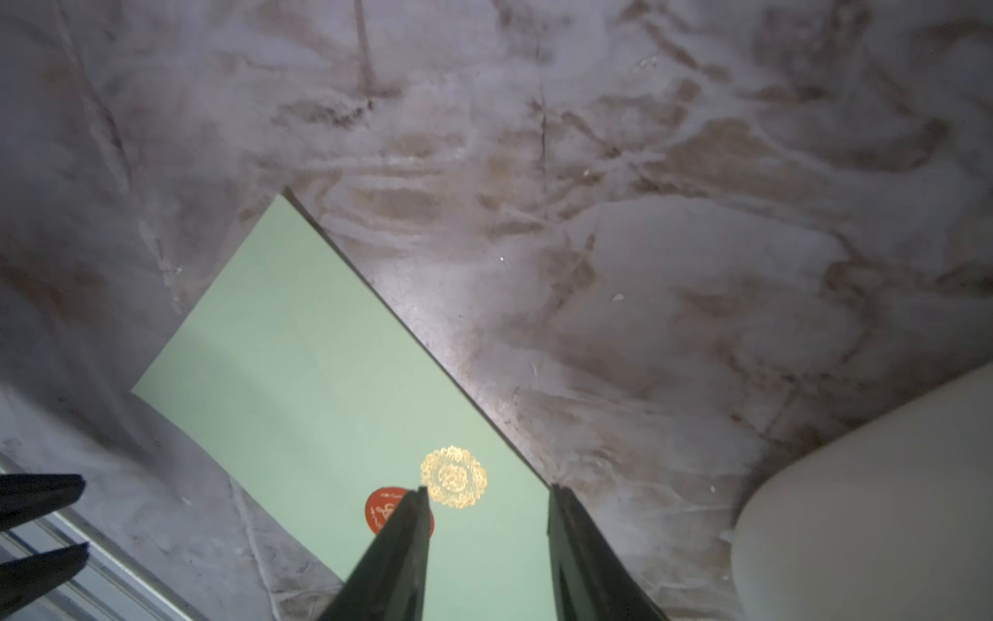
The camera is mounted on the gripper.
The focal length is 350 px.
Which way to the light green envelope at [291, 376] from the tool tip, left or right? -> For the light green envelope at [291, 376], it's left.
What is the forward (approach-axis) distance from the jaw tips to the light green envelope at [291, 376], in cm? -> 4.6 cm in the pointing direction.
